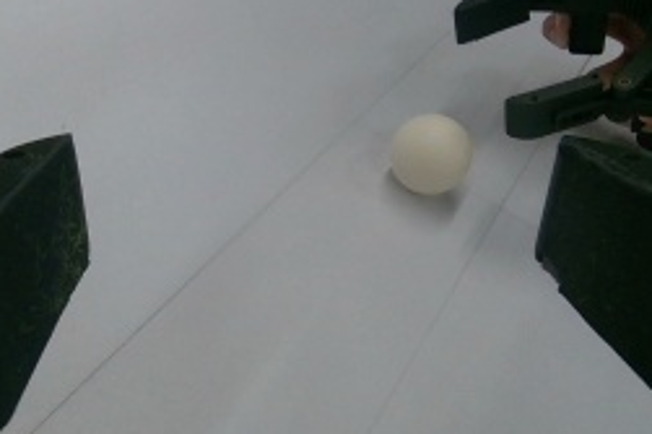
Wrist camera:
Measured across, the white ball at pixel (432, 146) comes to four centimetres.
